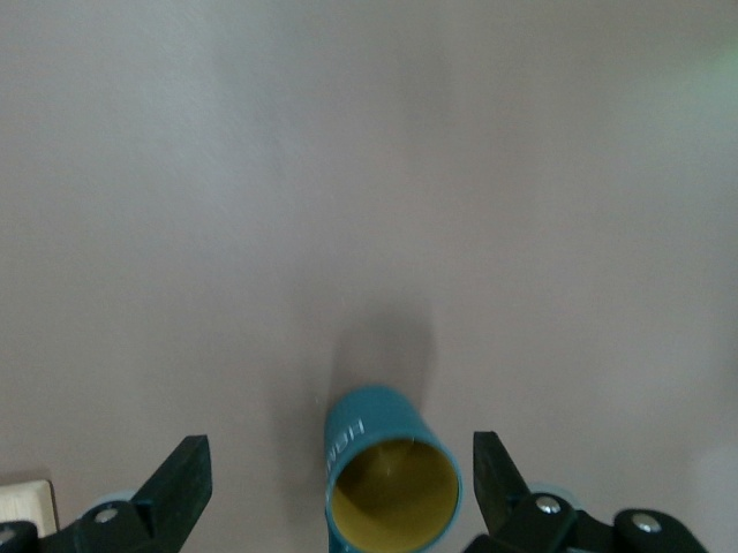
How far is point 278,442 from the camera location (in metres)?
0.339

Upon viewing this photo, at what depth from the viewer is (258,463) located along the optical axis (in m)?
0.338

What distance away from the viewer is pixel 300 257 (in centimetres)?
33.2

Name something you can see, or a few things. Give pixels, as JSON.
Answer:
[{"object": "cup", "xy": [391, 480]}]

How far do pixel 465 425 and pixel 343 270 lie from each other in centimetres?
16.2

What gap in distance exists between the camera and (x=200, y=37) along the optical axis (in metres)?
0.308

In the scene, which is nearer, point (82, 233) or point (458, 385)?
point (82, 233)

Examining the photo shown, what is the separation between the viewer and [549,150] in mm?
356

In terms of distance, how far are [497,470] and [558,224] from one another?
0.285 meters

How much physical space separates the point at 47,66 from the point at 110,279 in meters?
0.147

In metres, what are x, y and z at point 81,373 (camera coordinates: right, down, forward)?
(-0.206, 0.068, 0.314)

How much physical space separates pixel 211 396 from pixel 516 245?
0.860 feet

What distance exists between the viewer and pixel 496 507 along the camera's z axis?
0.120 meters

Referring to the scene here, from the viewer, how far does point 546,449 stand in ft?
1.237

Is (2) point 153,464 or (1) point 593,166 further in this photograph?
(1) point 593,166

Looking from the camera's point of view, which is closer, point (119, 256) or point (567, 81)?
point (119, 256)

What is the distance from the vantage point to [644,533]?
0.299 ft

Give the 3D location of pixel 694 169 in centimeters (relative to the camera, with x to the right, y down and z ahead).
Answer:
(27.6, -9.3, 37.8)
